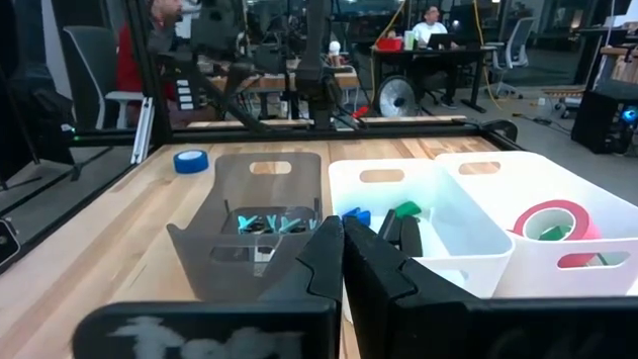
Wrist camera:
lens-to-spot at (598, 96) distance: 9.7 ft
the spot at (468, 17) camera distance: 11.0 ft
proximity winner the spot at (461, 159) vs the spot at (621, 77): the spot at (461, 159)
